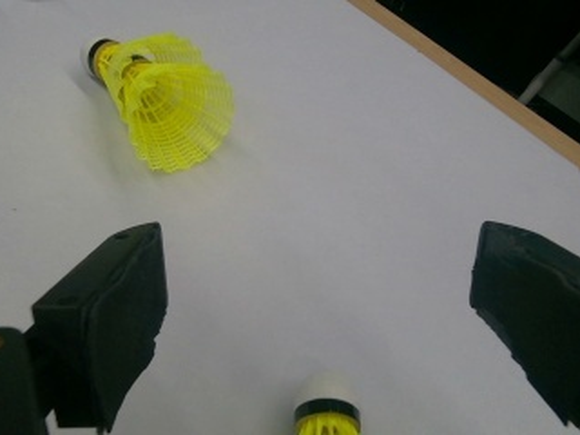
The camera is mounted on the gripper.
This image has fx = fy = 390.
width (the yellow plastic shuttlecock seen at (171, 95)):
0.06 m
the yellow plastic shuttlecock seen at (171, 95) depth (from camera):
0.24 m
